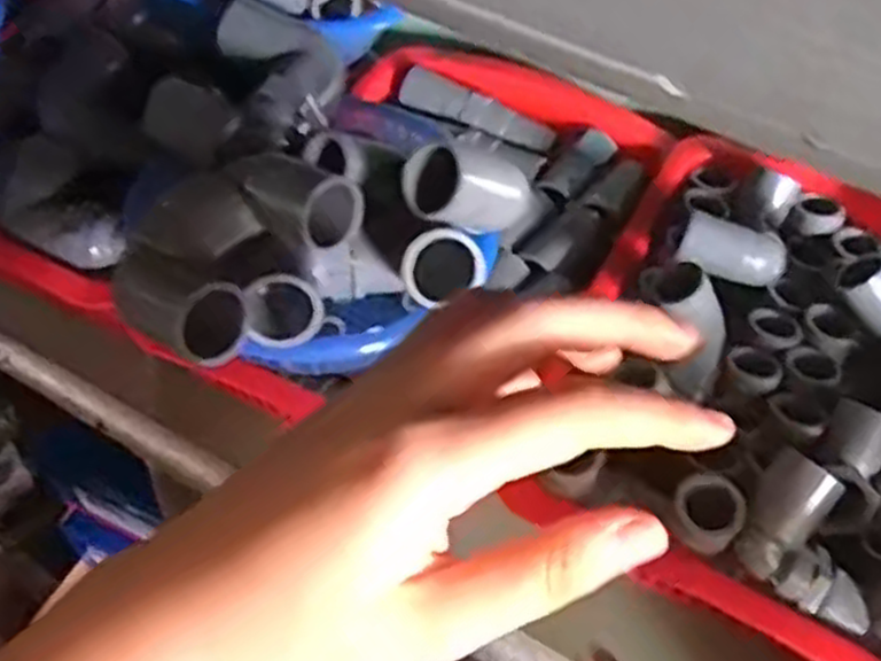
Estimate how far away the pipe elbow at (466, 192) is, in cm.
38.1
